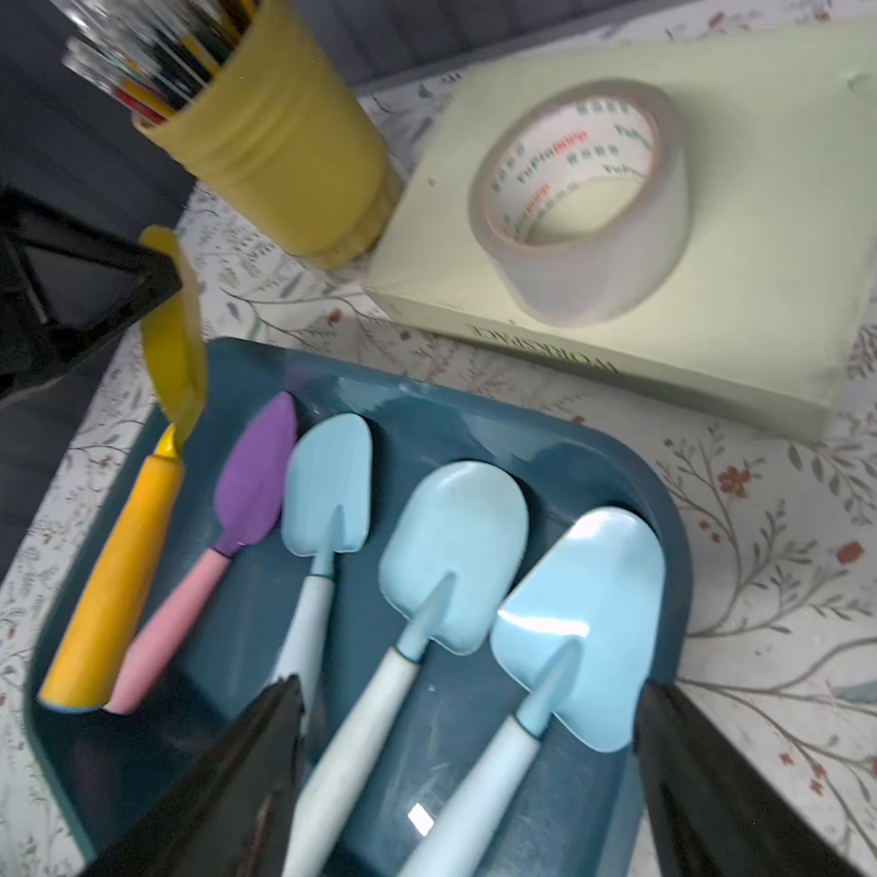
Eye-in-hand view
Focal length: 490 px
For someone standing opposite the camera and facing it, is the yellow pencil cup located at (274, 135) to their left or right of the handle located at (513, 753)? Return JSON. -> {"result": "right"}
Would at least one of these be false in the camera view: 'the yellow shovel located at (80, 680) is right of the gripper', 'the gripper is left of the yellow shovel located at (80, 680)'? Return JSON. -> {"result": "yes"}
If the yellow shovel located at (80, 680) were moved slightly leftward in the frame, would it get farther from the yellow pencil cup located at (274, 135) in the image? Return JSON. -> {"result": "yes"}
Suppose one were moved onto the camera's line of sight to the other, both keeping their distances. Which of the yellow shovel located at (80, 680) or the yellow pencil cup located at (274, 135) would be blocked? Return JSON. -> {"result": "the yellow pencil cup"}
